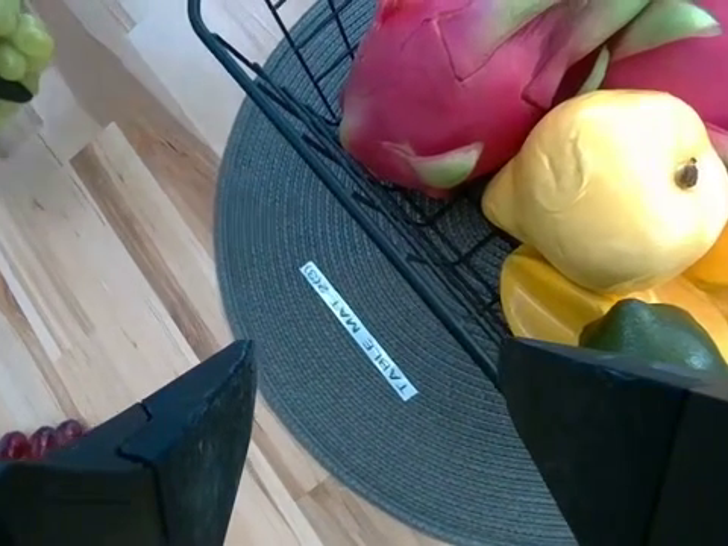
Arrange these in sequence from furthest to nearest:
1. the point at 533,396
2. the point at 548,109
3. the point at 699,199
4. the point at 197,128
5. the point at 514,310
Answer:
the point at 197,128 > the point at 514,310 > the point at 548,109 > the point at 699,199 > the point at 533,396

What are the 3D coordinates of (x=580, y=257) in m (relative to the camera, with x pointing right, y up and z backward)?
(0.077, 0.006, -0.182)

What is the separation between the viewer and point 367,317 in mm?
286

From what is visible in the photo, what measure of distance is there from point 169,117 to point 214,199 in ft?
0.23

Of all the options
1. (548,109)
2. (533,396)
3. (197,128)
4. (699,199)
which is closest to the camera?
(533,396)

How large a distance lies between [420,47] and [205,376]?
165mm

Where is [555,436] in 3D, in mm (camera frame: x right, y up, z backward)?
(33, -28, -87)

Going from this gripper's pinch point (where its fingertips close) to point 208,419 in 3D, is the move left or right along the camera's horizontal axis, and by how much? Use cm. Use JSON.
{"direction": "left", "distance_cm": 2.7}

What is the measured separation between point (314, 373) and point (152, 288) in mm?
122

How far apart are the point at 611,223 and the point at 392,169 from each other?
9.6 cm

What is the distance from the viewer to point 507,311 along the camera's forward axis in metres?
0.23

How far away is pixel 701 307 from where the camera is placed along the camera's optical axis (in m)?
0.21

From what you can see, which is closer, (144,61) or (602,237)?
(602,237)

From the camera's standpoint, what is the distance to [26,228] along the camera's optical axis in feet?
1.10

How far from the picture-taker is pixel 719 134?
19.1 cm

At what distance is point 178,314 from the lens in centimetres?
30.7

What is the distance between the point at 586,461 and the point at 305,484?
0.23m

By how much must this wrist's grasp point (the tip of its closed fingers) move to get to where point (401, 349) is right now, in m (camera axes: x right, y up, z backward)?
(0.017, -0.025, -0.171)

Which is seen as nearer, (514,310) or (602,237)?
(602,237)

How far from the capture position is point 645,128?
0.569 ft

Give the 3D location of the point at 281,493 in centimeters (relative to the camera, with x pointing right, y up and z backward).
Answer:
(-4.8, -12.7, -28.0)

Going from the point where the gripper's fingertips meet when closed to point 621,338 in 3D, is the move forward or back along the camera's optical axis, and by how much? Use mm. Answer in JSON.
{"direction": "forward", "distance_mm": 52}

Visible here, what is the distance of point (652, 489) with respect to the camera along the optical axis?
66mm

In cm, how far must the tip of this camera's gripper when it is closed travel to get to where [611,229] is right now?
10.7

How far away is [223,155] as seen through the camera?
12.46 inches

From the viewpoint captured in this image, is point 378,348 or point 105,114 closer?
point 378,348
